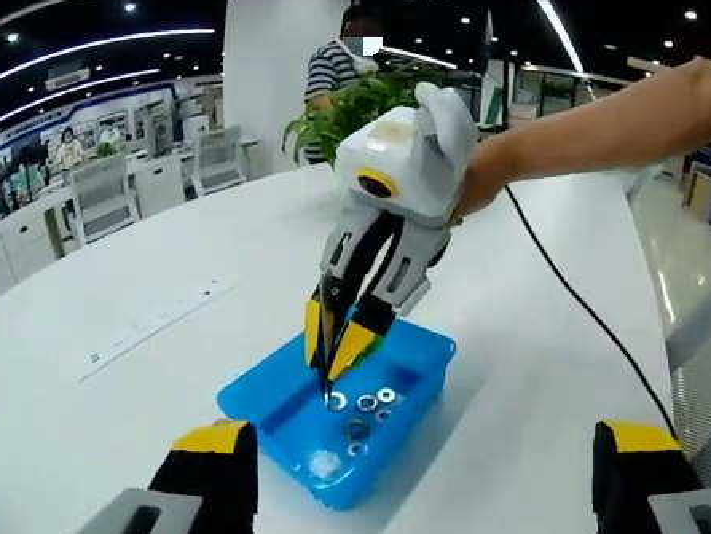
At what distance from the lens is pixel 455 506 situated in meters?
0.184

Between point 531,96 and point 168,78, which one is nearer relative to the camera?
point 168,78

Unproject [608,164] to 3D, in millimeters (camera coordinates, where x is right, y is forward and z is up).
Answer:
(196, 204, 85)

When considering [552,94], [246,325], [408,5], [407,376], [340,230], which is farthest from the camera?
[552,94]

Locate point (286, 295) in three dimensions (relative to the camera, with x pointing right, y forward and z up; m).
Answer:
(-0.095, 0.451, -0.038)

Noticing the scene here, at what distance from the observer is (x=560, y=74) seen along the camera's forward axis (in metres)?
4.500

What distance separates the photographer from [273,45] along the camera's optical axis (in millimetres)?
2693

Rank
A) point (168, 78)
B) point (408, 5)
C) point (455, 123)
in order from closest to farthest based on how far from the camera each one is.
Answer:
point (455, 123), point (408, 5), point (168, 78)

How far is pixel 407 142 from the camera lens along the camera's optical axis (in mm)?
175

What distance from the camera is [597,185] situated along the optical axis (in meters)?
1.060

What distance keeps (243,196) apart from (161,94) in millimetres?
5049

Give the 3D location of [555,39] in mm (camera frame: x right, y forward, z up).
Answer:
(2867, 3655, 3641)

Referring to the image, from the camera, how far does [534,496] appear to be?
0.175 meters

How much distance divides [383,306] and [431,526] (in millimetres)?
158

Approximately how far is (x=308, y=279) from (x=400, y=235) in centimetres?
27.4

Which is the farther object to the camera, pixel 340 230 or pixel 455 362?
pixel 455 362

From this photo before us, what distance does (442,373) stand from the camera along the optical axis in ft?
0.858

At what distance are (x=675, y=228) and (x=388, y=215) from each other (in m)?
4.617

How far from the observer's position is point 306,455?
23.3 cm

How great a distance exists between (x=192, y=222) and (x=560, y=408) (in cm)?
84.7

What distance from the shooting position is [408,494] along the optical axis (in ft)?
0.649

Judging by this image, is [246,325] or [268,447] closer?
[268,447]

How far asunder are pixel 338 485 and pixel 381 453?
0.050 m
